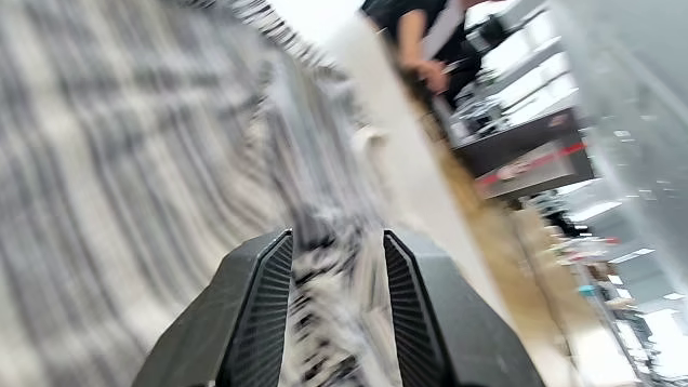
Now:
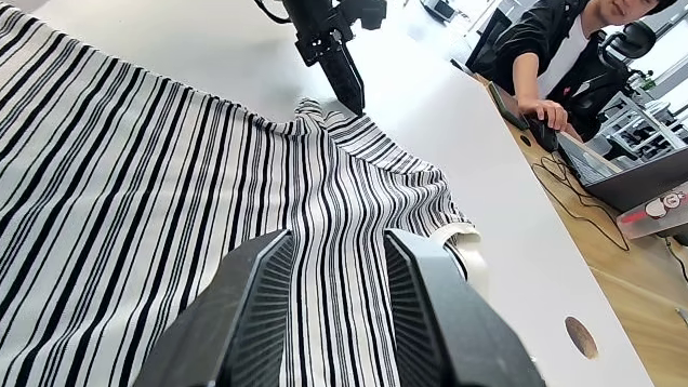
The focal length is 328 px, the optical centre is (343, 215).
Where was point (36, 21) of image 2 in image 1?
out of view
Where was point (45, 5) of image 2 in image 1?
out of view
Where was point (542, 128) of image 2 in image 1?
[422, 88]
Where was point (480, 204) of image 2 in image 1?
[374, 144]
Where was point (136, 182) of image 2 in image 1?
out of view
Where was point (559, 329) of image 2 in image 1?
hidden
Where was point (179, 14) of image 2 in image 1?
out of view
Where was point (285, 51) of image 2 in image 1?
out of view
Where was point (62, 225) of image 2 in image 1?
out of view
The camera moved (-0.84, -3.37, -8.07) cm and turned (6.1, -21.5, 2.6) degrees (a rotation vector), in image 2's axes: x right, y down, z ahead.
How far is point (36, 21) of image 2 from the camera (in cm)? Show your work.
Same point in image 1: out of view, so can't triangulate
Depth ≈ 23.3 cm
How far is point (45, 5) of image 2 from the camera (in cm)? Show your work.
Same point in image 1: out of view, so can't triangulate
Depth ≈ 25.7 cm
